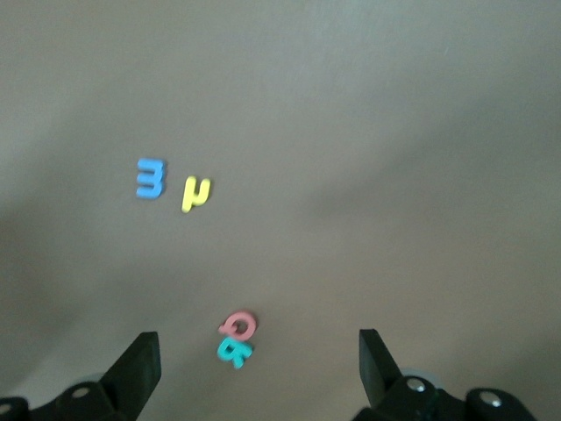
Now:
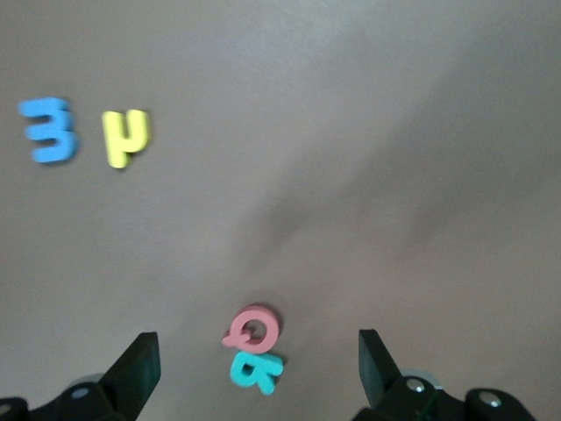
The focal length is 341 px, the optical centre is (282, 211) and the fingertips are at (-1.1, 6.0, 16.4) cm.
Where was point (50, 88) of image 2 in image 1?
[158, 152]
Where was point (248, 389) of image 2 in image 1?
[226, 363]
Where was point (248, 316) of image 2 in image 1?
[237, 316]
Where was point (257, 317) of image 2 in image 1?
[242, 317]
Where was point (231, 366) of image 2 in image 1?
[220, 345]
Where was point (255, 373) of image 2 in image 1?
[233, 352]
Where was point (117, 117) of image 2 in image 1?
[195, 183]
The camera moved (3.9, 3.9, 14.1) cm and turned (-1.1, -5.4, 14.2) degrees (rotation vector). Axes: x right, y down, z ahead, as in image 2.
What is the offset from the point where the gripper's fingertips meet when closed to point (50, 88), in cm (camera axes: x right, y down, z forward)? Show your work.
In image 1: (158, 152)
Lens distortion: small
Without the rotation = (158, 152) rotated by (1.1, 5.4, -14.2) degrees = (182, 175)
Disparity in x = 182 - 50 = 132 px
Pixels from centre = 182 - 282 = -100 px
Depth = (focal length · move right - pixels from centre · move ahead) / disparity = (341 · 3.9 - (-100) · 14.1) / 132 = (1329.9 - (-1410)) / 132 = 2739.9 / 132 = 20.8 cm
Right of the camera ≈ -14.4 cm
Down from the camera ≈ -7.7 cm
Offset = (right, down, depth) - fingertips = (-14.4, -7.7, 20.8) - (-1.1, 6.0, 16.4) = (-13.3, -13.7, 4.4) cm
Would closing now pinch that exact spot? no
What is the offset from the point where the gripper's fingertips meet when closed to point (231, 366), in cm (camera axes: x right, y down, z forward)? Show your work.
In image 1: (220, 345)
Lens distortion: small
Without the rotation = (220, 345) rotated by (1.1, 5.4, -14.2) degrees = (286, 344)
Disparity in x = 286 - 231 = 55 px
Pixels from centre = 286 - 282 = 4 px
Depth = (focal length · move right - pixels from centre · move ahead) / disparity = (341 · 3.9 - 4 · 14.1) / 55 = (1329.9 - 56.4) / 55 = 1273.5 / 55 = 23.2 cm
Right of the camera = (x - centre x) · depth / focal length = (231 - 282) · 23.2 / 341 = -3.5 cm
Down from the camera = (y - centre y) · depth / focal length = (366 - 211) · 23.2 / 341 = 10.5 cm
Offset = (right, down, depth) - fingertips = (-3.5, 10.5, 23.2) - (-1.1, 6.0, 16.4) = (-2.4, 4.5, 6.8) cm
Would closing now pinch that exact spot? no
